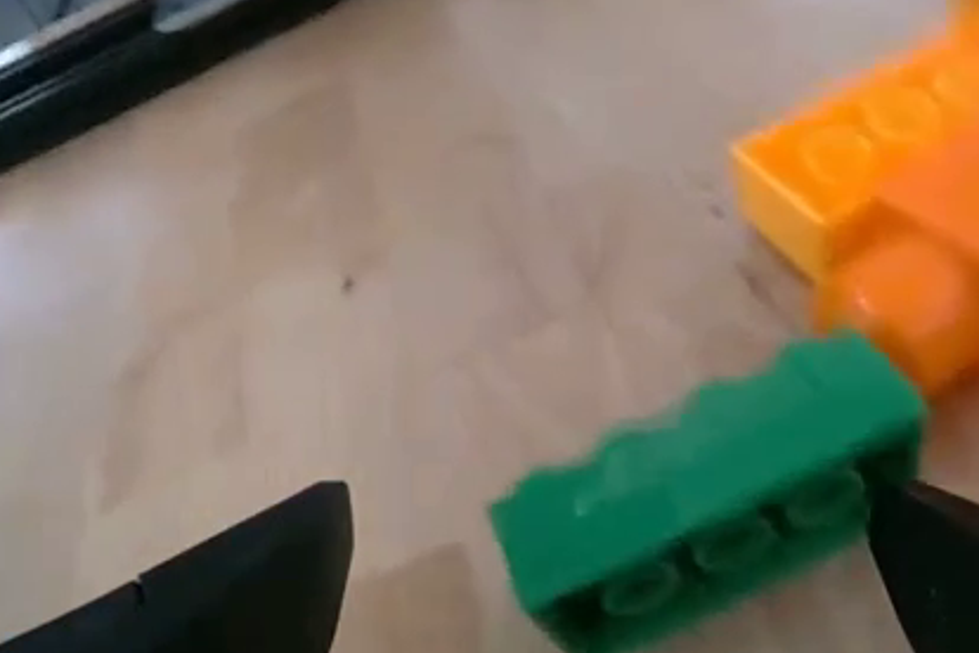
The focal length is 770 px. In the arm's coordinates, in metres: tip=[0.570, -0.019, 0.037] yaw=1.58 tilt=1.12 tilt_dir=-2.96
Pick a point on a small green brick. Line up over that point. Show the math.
Small green brick: pixel (705, 526)
Going straight down, the gripper lands at: (614, 517)
Gap right in the image ≈ 0.013 m
Gap up in the image ≈ -0.003 m
Image right, in the arm's axes = (cos(yaw), sin(yaw)) = (cos(1.58), sin(1.58)) = (-0.009, 1.000)
Image up, in the arm's axes = (-sin(yaw), cos(yaw)) = (-1.000, -0.009)
Move = gap right × image right + gap up × image up = 0.013 × (-0.009, 1.000) + (-0.003) × (-1.000, -0.009) = (0.003, 0.013) m
Goal = tip + move = (0.570, -0.019) + (0.003, 0.013) = (0.573, -0.006) m
Length of the move = √(0.003² + 0.013²) = 0.013 m
Lined up before the move (within 0.02 m)? 0.013 < 0.02, so yes
